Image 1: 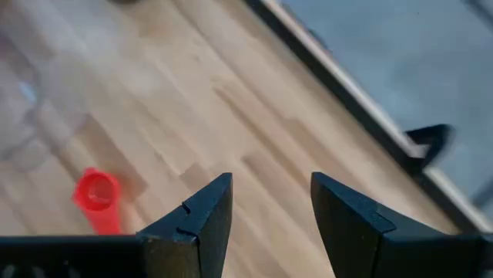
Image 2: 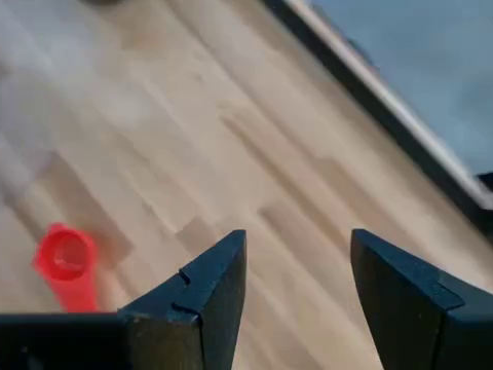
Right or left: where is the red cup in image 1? Left.
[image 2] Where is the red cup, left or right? Left.
